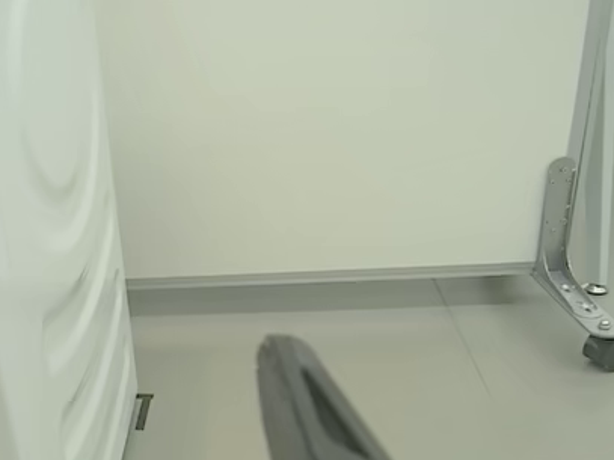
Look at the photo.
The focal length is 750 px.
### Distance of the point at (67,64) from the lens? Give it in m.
0.636 metres

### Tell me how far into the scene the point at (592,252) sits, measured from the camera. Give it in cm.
121.2 centimetres

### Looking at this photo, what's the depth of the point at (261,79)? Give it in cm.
105.4 centimetres

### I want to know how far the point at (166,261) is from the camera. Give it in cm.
114.6 centimetres

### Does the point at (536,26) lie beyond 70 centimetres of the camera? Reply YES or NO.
YES

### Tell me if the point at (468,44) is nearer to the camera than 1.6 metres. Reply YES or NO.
YES

